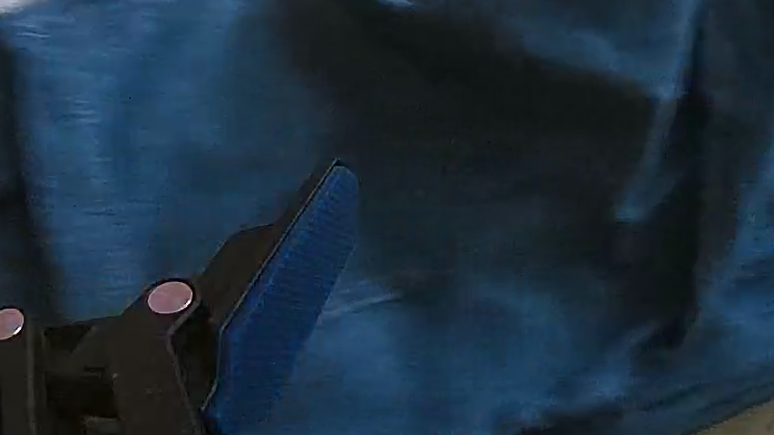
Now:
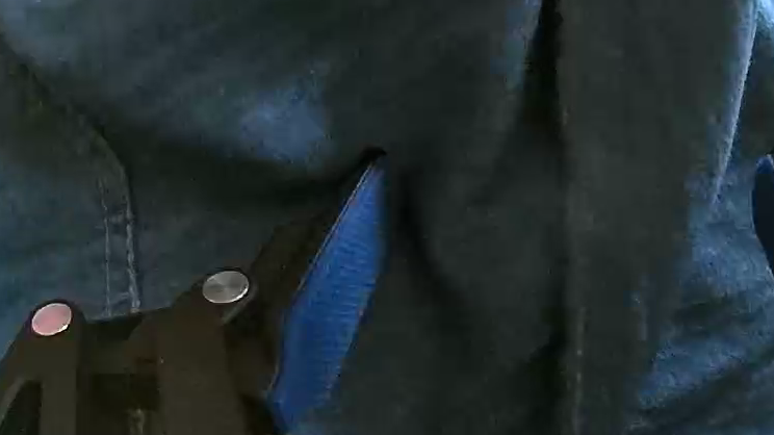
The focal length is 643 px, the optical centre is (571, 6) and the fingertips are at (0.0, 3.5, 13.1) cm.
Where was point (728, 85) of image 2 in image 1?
out of view
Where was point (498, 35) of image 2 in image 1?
[656, 65]
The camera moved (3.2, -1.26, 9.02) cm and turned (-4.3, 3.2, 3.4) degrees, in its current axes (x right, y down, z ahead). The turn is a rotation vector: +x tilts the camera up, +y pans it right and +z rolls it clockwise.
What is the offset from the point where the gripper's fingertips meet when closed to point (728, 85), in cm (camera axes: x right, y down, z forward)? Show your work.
Match in image 1: out of view, so can't triangulate
Depth by eye ≈ 12.4 cm
Right of the camera = (x − centre x) × depth / focal length = (728 − 571) × 12.4 / 643 = 3.0 cm
Down from the camera = (y − centre y) × depth / focal length = (85 − 6) × 12.4 / 643 = 1.5 cm
From the fingertips = (right, down, depth) − fingertips = (3.0, 1.5, 12.4) − (0.0, 3.5, 13.1) = (3.0, -2.0, -0.7) cm
Is that point where the fingertips would close? no
